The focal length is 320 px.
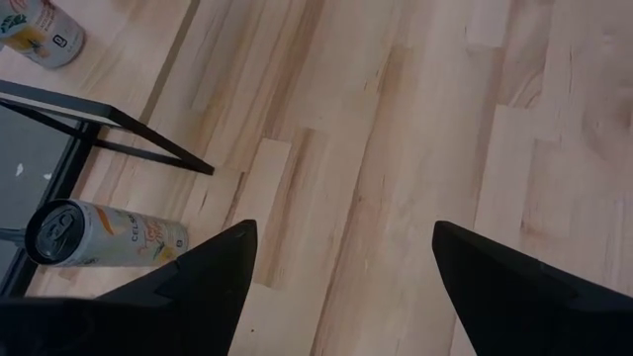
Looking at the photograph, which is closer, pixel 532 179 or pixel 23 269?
pixel 532 179

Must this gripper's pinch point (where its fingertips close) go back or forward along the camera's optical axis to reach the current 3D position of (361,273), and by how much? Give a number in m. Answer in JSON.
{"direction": "forward", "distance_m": 0.251}

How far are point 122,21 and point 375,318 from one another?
405mm

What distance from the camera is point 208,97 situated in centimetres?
45.3

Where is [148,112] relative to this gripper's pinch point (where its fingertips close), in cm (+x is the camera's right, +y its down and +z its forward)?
(-16.7, -8.2, 18.4)

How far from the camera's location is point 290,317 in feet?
1.185

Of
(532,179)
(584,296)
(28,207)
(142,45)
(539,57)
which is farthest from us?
(28,207)

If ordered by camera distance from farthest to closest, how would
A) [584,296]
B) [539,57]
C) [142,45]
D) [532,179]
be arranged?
[539,57]
[532,179]
[142,45]
[584,296]

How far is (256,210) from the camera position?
0.399 meters

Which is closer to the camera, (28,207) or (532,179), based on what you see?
(532,179)

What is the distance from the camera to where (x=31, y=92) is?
265mm

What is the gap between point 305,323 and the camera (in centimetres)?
35.7

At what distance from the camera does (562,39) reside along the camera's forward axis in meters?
0.391

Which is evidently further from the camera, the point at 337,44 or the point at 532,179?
the point at 337,44

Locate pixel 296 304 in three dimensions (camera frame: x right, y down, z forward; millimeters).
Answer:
(-26, 140, 364)

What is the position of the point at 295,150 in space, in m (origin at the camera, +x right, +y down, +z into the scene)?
(-0.030, -0.039, 0.411)

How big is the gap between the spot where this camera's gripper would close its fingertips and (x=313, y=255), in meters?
0.274

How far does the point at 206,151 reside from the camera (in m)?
0.432

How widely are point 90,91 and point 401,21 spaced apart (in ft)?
1.241

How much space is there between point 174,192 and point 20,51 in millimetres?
205

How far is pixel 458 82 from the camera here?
39.9cm

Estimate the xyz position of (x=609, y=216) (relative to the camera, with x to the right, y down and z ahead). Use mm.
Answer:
(308, 37, 335)

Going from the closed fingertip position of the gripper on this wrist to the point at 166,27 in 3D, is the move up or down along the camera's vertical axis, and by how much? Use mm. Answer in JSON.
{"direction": "up", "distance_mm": 168}

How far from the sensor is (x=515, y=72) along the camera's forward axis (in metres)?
0.390

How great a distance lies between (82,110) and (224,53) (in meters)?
0.256

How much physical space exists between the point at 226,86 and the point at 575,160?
17.41 inches

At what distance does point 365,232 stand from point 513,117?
223 mm
